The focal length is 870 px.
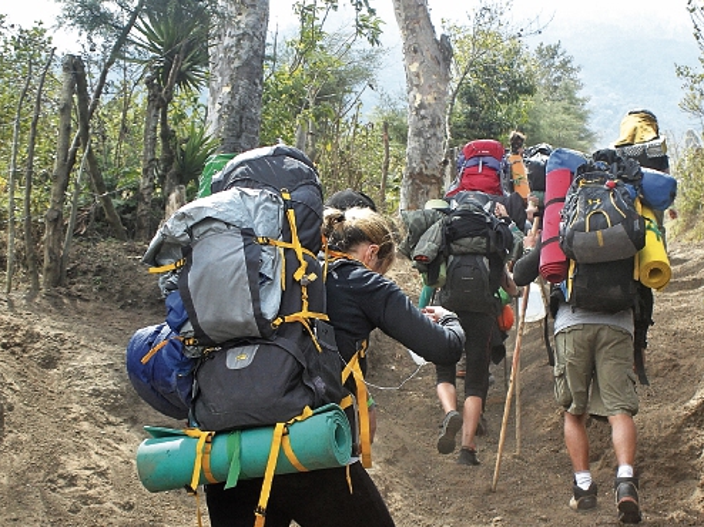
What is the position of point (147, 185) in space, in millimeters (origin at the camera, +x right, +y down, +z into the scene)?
(-1752, -666, 7486)

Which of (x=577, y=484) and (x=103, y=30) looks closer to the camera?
(x=577, y=484)

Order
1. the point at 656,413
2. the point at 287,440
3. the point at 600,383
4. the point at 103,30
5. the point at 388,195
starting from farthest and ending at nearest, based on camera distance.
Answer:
the point at 388,195, the point at 103,30, the point at 656,413, the point at 600,383, the point at 287,440

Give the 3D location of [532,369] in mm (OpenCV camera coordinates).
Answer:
(1573, 927, 7502)

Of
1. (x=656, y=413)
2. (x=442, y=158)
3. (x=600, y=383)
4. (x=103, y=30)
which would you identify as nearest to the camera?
(x=600, y=383)

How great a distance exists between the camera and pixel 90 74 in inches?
286

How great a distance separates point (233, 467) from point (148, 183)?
5448 mm

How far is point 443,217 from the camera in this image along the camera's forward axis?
229 inches

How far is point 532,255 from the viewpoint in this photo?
16.4ft

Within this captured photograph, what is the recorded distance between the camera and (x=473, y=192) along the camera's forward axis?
6.47 m

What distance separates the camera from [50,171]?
734 cm

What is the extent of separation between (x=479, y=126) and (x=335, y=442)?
17.6 metres

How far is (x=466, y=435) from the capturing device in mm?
5635

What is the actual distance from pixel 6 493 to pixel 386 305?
238cm

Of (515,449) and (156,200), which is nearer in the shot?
(515,449)

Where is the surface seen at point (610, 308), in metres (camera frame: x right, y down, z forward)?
(1.36, 0.24, 4.52)

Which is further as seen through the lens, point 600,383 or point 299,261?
point 600,383

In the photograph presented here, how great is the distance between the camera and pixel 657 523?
4431 mm

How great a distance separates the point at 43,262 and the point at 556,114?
25.5 metres

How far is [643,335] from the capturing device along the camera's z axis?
198 inches

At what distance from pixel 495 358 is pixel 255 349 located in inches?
158

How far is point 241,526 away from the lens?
2.52 metres

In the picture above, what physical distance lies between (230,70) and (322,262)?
19.2 feet
